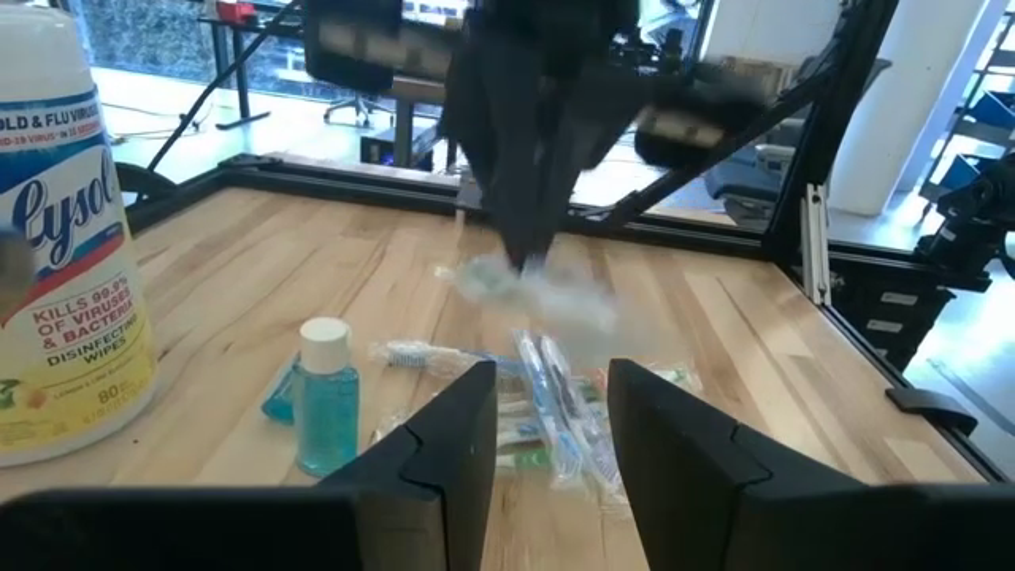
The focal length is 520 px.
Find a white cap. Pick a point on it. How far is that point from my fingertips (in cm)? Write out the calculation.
Where the fingertips would meet: pixel (558, 380), depth ≈ 11.0 cm
White cap: pixel (325, 330), depth ≈ 25.3 cm
Forward = object depth − fingertip depth = 25.3 − 11.0 = 14.3 cm
Right of the fingertips ≈ -10.1 cm
Down from the fingertips ≈ 0.1 cm
Total distance = √(forward² + right² + down²) = √(14.3² + (-10.1)² + 0.1²) = 17.5 cm
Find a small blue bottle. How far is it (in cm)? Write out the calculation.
Pixel: (325, 378)
Opposite edges: (294, 397), (357, 397)
Apparent size = 357 − 294 = 63 px
True size ≈ 3.2 cm
Distance = focal length × true size ÷ apparent size = 520 × 3.2 ÷ 63 = 26.4 cm
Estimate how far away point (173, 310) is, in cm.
40.5
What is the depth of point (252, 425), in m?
0.309
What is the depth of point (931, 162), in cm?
372.0
